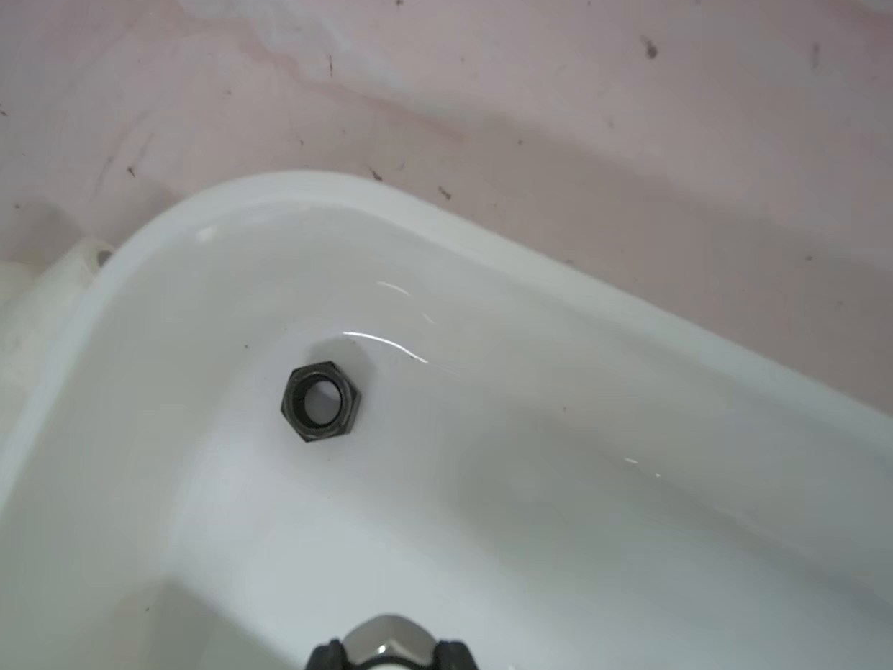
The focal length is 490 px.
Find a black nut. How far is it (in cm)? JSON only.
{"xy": [321, 372], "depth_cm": 13.9}
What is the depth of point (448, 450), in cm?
14.4
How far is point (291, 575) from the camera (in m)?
0.147
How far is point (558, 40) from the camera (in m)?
0.153
